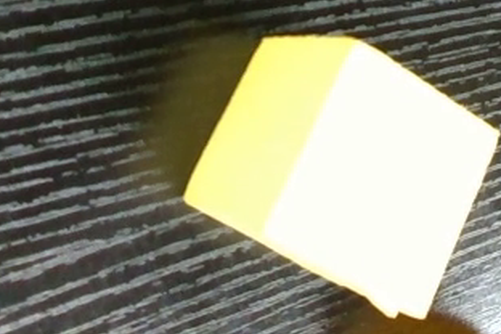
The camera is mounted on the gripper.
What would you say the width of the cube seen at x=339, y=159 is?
Around 50 mm

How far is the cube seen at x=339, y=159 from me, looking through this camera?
Around 160 mm

